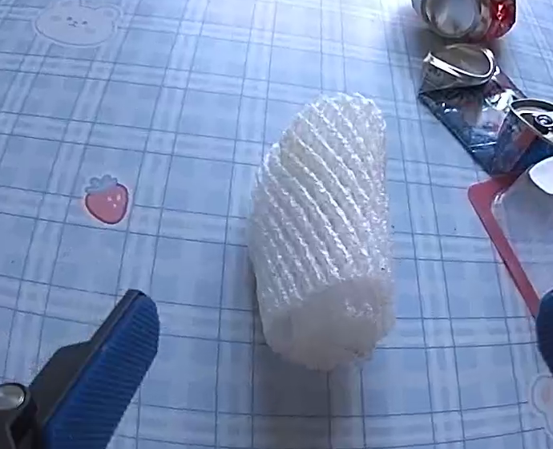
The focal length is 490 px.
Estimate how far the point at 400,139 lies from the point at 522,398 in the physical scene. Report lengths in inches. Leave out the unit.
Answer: 6.9
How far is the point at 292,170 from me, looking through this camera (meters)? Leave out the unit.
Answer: 0.220
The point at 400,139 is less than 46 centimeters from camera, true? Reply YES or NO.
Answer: YES
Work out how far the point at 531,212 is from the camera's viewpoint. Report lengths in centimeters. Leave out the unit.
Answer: 29.0
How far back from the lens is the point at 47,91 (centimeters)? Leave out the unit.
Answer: 28.1
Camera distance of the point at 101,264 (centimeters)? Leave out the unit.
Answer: 23.7
